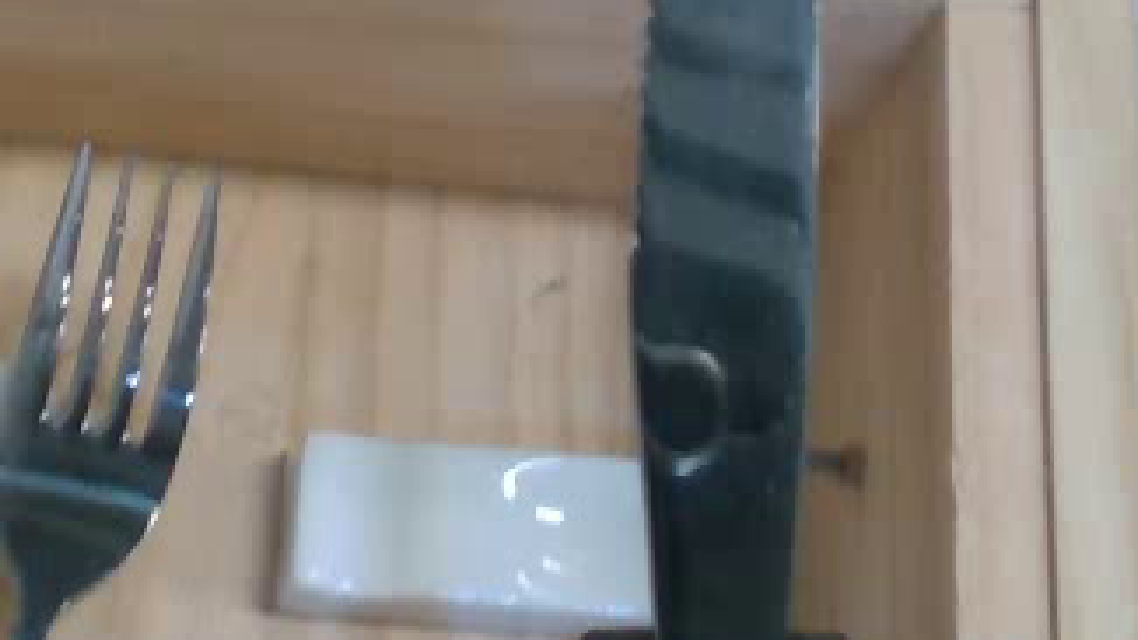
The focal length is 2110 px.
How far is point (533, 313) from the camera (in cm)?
43.1
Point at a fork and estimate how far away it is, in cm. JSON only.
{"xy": [75, 480], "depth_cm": 38.5}
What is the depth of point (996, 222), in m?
0.35
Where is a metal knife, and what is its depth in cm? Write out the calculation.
Location: (730, 113)
Edges: (641, 152), (813, 156)
Apparent size = √((813 − 641)² + (156 − 152)²) = 172 px
Actual size ≈ 1.4 cm
Distance from the camera = focal length × actual size ÷ apparent size = 2110 × 1.4 ÷ 172 = 17.2 cm
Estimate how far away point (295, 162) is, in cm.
43.4
